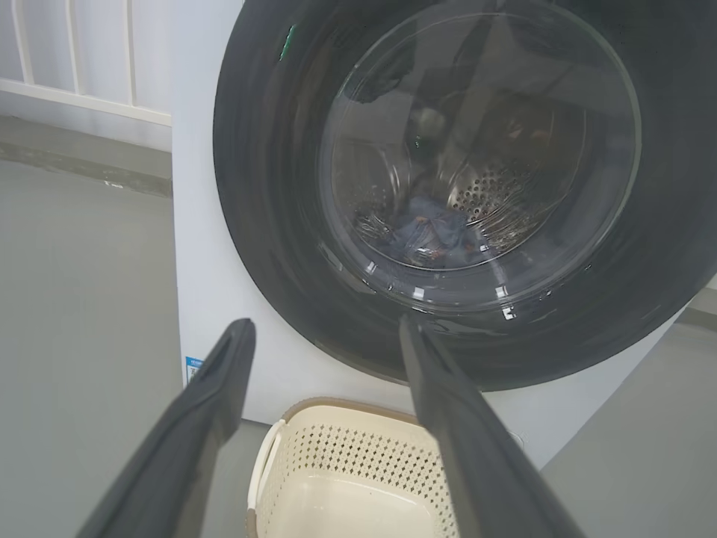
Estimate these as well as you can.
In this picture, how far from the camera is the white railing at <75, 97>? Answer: 95.9 centimetres
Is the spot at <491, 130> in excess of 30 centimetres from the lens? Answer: Yep
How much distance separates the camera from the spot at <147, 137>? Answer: 109.1 centimetres
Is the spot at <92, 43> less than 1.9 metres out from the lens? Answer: Yep
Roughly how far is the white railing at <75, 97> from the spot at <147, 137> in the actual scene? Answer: 21.0 centimetres
